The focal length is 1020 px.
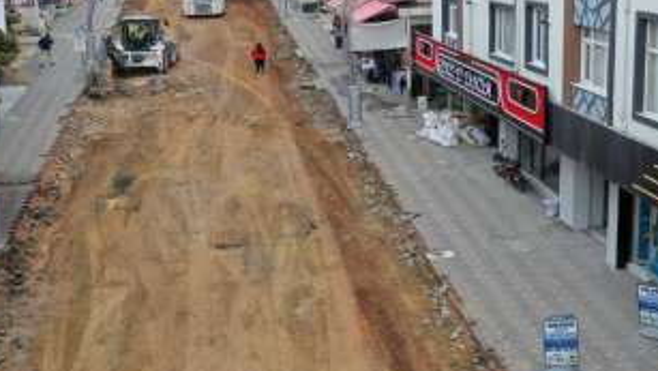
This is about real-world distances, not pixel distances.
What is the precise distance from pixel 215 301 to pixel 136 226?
17.3ft

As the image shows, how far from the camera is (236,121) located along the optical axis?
1360 inches

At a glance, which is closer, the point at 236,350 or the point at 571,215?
the point at 236,350

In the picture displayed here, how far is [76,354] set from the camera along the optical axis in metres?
17.3

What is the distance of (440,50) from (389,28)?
6512 mm

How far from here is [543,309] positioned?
61.2 feet

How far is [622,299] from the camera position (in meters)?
19.1

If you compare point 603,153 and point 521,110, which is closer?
point 603,153

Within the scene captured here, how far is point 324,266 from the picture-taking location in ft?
70.0

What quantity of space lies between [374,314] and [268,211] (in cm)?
675

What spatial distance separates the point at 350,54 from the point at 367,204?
403 inches

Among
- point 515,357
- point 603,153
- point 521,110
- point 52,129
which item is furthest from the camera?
point 52,129

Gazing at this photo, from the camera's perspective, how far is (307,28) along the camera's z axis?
54.0 meters

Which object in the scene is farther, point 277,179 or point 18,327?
point 277,179

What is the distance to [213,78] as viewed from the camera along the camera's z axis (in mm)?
41807

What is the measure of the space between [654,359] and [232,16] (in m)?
46.0

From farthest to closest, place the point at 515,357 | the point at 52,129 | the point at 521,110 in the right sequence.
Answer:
the point at 52,129, the point at 521,110, the point at 515,357

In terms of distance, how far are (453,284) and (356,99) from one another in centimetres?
1460

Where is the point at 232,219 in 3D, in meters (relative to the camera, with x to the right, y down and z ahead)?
(-2.32, 0.82, 24.41)

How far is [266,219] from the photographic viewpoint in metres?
24.4

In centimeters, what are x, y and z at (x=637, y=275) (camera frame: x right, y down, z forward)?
(580, 168, 1994)

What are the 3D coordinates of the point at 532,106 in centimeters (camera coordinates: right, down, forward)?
(453, -179, 2318)

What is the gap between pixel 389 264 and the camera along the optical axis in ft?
70.2
